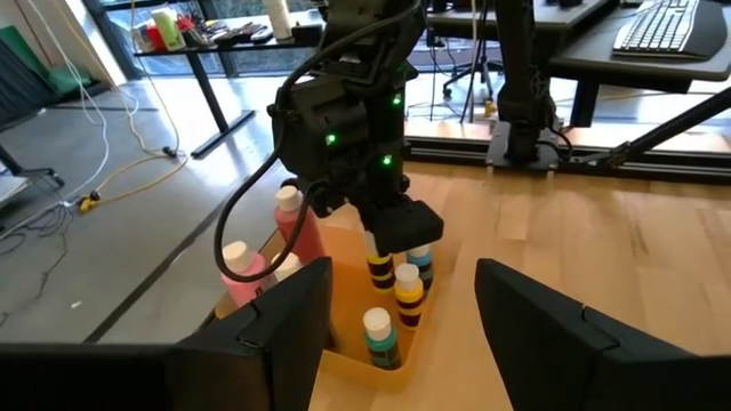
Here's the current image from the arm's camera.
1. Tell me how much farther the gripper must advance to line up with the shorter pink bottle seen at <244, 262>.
About 10 inches along the axis.
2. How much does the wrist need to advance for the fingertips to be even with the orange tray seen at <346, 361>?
It's 9 inches.
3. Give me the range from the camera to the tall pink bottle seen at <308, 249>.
Close to 20 inches.
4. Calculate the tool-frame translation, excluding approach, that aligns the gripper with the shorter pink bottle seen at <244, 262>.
Move 6 inches left and 5 inches down.
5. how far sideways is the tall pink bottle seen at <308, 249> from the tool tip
It comes to 4 inches left.
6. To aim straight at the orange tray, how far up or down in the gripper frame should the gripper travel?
9 inches down in the wrist view.
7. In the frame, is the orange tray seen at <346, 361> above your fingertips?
No.
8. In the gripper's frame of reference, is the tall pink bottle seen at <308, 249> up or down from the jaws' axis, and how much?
Move 7 inches down.
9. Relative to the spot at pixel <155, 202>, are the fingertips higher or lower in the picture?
The fingertips are lower in the picture.
